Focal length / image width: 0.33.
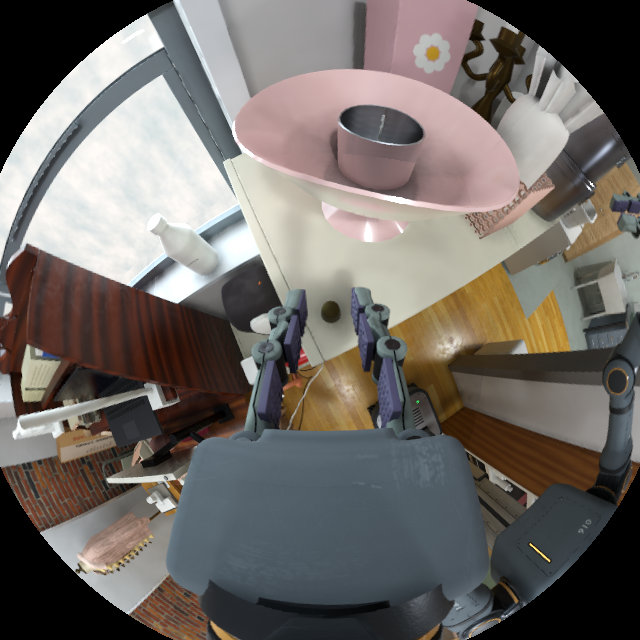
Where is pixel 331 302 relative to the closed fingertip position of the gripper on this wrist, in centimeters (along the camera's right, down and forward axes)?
(0.4, -1.2, 4.8)

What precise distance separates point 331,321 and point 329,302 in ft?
0.068

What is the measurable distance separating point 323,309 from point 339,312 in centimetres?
1.5

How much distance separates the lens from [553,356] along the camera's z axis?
53.4 centimetres

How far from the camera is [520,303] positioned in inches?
58.37

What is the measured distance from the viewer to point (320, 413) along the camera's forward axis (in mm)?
1475

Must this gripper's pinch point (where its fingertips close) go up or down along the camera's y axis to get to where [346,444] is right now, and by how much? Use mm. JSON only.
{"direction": "down", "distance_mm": 36}

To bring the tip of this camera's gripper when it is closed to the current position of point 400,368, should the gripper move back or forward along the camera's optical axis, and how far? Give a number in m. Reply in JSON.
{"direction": "back", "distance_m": 0.049}

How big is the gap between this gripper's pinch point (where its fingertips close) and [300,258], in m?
0.104

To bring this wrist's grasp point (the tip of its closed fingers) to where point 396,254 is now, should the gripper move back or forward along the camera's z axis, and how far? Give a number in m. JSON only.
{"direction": "forward", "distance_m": 0.073}

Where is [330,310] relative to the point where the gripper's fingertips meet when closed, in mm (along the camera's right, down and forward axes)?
(3, -5, 45)

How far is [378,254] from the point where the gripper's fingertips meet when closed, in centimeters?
11.5

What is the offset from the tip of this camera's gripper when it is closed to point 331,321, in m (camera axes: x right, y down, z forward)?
(0.005, 0.005, 0.060)

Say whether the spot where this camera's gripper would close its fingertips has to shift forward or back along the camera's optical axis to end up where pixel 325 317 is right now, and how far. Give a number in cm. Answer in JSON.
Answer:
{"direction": "forward", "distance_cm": 5.2}

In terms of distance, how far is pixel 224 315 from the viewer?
3.051ft

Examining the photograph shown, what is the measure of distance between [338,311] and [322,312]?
14mm

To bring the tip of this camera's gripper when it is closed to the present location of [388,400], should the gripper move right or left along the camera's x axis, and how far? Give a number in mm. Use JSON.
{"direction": "right", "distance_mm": 20}

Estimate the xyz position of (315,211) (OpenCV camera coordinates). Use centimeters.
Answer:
(-0.5, -12.7, 22.7)

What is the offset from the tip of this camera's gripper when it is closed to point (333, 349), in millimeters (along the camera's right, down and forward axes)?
(7, 32, 63)

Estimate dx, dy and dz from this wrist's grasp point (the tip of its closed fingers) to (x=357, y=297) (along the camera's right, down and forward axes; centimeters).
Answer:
(1.8, -1.1, -0.5)
